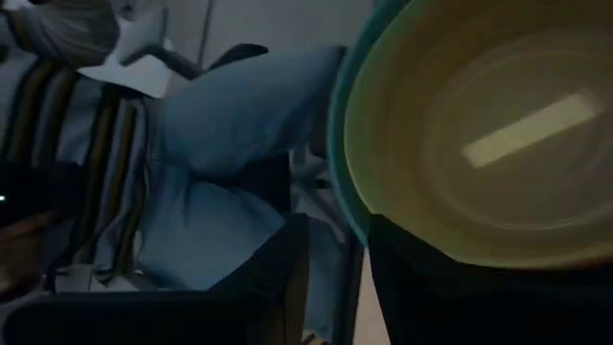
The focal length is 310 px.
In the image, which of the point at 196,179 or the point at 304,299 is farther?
the point at 196,179

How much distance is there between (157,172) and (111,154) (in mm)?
76

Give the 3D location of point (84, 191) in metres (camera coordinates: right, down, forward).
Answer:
(-0.343, 0.026, 0.470)

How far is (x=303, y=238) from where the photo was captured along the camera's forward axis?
0.278 ft

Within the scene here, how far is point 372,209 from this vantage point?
0.538 feet

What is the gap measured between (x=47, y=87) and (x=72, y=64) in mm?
64

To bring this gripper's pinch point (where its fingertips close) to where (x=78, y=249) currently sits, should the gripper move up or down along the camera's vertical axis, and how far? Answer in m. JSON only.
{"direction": "down", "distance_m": 0.097}

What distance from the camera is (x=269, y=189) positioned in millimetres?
574

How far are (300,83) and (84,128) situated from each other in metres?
0.35

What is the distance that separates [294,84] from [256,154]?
0.14 m

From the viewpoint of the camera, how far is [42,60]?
1.577 feet

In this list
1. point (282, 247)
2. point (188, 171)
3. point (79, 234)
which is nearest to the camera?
point (282, 247)

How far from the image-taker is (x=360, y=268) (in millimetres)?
254

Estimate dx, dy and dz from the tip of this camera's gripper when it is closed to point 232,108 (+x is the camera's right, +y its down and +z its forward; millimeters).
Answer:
(-138, -127, 405)

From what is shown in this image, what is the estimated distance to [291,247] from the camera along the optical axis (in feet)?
0.25

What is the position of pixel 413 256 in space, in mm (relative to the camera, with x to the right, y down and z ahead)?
(24, 19, 72)

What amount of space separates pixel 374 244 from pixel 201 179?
0.53 meters

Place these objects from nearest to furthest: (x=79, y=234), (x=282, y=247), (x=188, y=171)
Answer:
(x=282, y=247) → (x=79, y=234) → (x=188, y=171)

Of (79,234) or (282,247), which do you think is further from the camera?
(79,234)

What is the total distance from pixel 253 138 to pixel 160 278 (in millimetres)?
279

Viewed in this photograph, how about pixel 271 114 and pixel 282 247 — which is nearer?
pixel 282 247

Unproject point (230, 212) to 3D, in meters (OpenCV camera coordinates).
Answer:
(-0.133, 0.064, 0.522)

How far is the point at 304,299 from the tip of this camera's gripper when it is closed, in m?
0.03

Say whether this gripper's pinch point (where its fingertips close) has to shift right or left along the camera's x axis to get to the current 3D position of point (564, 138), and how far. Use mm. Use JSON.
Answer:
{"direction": "right", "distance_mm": 120}

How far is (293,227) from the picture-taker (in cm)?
9.3

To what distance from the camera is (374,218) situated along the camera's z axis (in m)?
0.10

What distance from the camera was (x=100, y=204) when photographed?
0.48 meters
